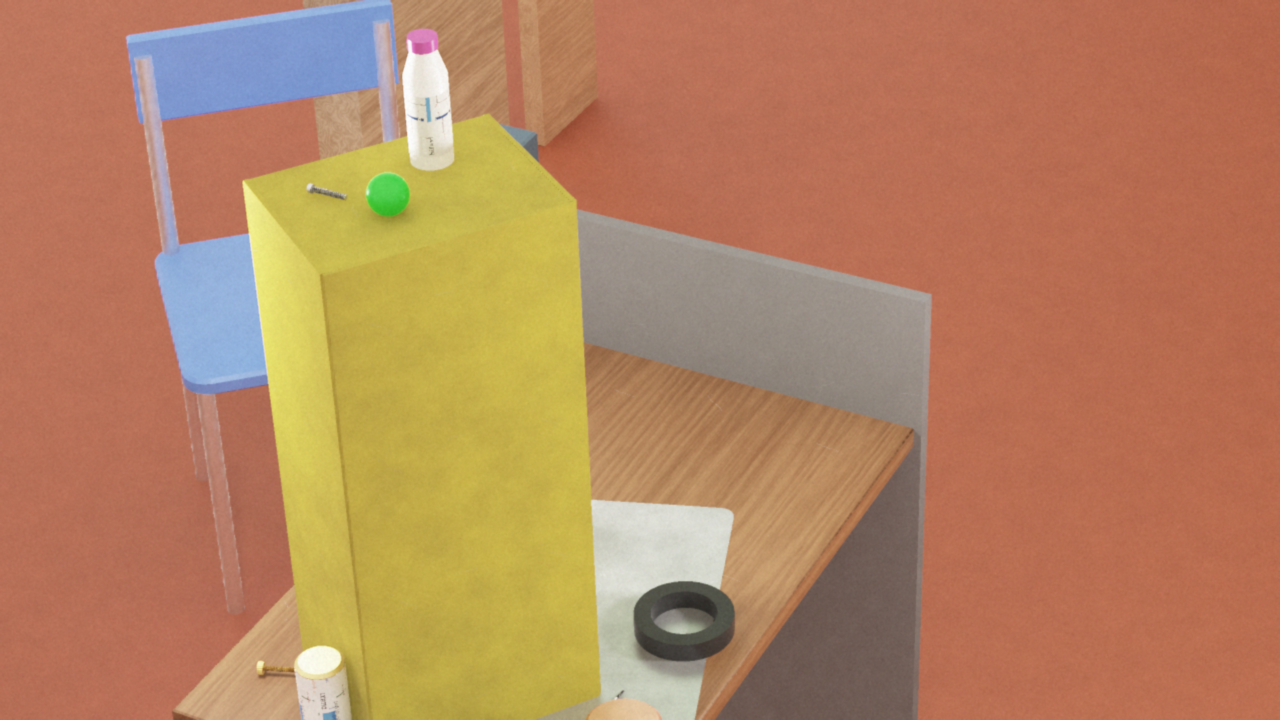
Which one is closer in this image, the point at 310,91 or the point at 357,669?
the point at 357,669

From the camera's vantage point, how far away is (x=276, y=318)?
2.814 meters

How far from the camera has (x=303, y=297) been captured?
2701 mm

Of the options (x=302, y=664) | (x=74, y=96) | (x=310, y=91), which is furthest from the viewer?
(x=74, y=96)

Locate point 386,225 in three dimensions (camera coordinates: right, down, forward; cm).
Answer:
(-24.6, -13.1, 269.9)

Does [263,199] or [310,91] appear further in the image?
[310,91]

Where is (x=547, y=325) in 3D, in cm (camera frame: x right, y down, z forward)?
(-9.3, -3.5, 278.3)

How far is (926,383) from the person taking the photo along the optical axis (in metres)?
3.452

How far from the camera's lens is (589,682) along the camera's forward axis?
305.9 cm

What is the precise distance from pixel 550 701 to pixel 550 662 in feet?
0.179

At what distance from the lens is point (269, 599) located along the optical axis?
14.856 ft

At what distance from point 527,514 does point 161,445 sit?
2.131 metres

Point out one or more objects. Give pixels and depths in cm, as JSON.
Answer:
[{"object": "ball", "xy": [387, 194], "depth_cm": 268.5}]

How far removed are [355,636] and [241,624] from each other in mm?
1629

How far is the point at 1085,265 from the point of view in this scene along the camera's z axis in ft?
17.379

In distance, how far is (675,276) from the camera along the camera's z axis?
139.22 inches

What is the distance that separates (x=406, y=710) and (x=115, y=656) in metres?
1.585

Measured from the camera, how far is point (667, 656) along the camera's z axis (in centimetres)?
312.2
